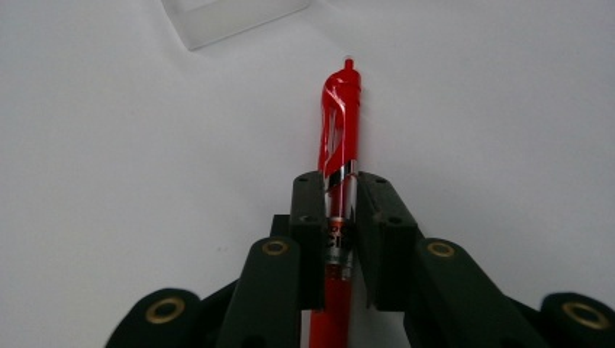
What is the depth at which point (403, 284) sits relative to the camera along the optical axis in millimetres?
70

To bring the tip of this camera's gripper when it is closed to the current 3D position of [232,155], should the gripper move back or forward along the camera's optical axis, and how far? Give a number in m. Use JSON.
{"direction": "forward", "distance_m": 0.018}

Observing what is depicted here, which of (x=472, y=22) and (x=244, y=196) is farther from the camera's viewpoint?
(x=472, y=22)

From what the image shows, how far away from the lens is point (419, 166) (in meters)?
0.124

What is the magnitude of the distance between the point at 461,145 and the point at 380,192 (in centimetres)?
6.3

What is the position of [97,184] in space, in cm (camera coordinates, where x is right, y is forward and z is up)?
(-8.6, 12.9, -0.5)

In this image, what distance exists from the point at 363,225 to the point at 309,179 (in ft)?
0.069

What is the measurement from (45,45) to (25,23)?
0.085 feet

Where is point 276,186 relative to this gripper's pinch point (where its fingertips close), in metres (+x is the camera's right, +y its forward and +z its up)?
(-0.021, 0.011, 0.002)

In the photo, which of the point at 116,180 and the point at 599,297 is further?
the point at 116,180

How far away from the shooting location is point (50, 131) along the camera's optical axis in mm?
143

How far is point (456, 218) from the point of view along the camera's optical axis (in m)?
0.114

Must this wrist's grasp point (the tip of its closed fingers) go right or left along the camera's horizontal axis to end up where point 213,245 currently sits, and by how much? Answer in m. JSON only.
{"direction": "left", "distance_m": 0.043}

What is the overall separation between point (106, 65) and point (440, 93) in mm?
163

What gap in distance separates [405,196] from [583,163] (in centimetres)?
7.0

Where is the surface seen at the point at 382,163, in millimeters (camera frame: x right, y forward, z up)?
(30, 125, 4)

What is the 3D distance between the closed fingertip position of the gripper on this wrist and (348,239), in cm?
2.8

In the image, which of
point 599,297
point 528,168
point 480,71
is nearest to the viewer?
point 599,297

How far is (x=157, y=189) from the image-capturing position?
0.413 feet

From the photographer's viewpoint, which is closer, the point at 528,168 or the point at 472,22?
the point at 528,168

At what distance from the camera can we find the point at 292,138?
5.23 inches

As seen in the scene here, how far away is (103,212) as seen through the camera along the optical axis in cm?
12.3

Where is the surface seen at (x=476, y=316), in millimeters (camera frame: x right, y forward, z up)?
(26, 48, -22)

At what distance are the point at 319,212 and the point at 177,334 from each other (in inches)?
1.50

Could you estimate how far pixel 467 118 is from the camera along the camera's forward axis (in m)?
0.132

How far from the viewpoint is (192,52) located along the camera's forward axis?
0.524 feet

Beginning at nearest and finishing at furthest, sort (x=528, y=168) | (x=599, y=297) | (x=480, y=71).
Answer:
(x=599, y=297), (x=528, y=168), (x=480, y=71)
